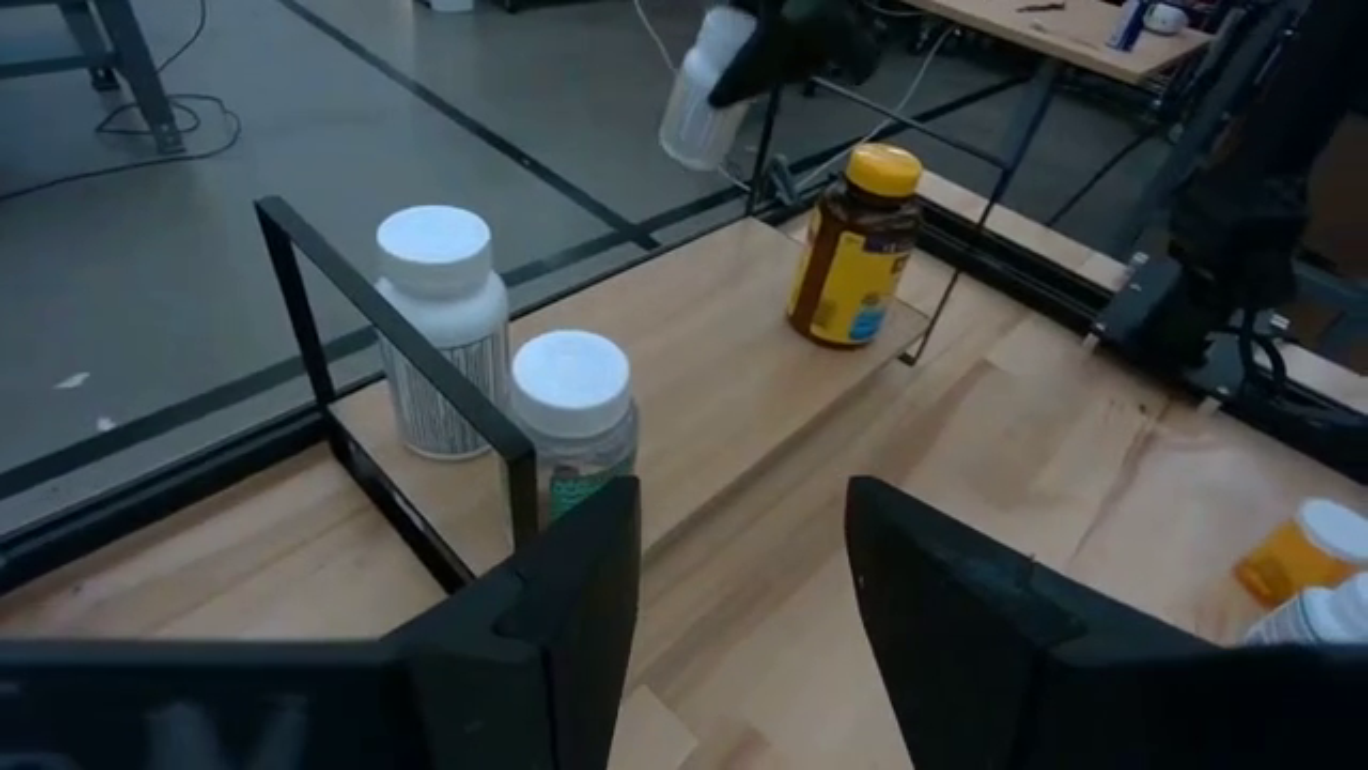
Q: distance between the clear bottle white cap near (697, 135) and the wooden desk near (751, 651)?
332 mm
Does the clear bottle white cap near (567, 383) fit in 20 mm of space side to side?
No
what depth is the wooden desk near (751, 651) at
386 mm, roughly.
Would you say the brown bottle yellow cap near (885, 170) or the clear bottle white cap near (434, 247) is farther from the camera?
I'd go with the brown bottle yellow cap.
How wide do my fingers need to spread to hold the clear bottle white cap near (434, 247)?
I'd put it at 49 mm.
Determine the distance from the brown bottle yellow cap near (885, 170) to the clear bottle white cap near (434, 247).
They're about 278 mm apart.
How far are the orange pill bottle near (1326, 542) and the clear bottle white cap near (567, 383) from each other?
roughly 474 mm
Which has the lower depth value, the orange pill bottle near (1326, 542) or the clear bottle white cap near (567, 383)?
The clear bottle white cap is in front.
